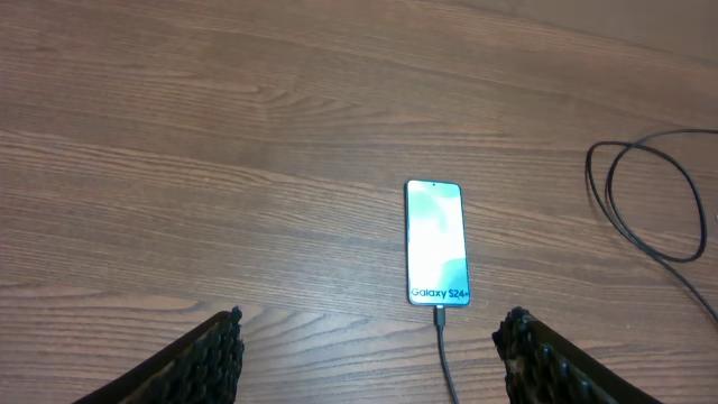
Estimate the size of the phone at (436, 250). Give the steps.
Actual size ≈ 15.7 cm
Edges: (433, 181), (439, 304)
Apparent size = √((439 - 433)² + (304 - 181)²) = 123 px
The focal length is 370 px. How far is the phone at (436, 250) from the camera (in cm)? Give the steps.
Depth = focal length · actual size / apparent size = 370 · 15.7 / 123 = 47.2 cm
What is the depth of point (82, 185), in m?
0.403
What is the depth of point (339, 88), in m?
0.516
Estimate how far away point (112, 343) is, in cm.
35.7
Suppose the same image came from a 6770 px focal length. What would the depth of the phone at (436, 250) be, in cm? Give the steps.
Depth = focal length · actual size / apparent size = 6770 · 15.7 / 123 = 864.1 cm
